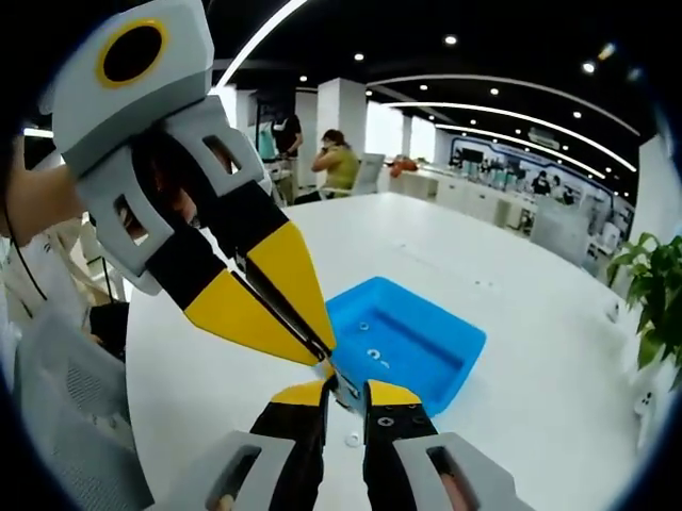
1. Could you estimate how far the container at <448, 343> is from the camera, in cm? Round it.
Approx. 25 cm.
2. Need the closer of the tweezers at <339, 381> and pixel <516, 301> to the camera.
The tweezers at <339, 381>.
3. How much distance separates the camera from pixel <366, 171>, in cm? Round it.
Approx. 177 cm.
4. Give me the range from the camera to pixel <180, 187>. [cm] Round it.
Approx. 8 cm.
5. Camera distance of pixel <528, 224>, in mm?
Approx. 3281 mm.
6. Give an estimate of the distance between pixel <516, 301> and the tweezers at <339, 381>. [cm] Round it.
Approx. 43 cm.
